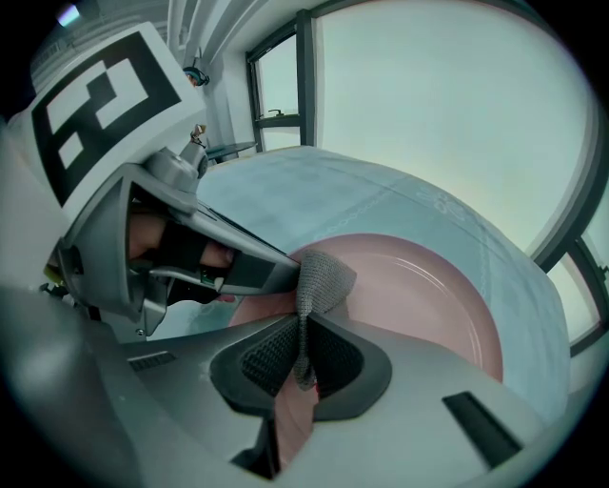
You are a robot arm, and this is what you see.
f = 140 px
Point to a grey knitted cloth.
(322, 277)
which one closer to camera, the spot at pixel (357, 284) or the spot at pixel (324, 127)?
The spot at pixel (357, 284).
Give a pixel on a plate, and its distance along the optical axis in centimetres.
(419, 287), 13 cm
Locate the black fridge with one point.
Not in frame.
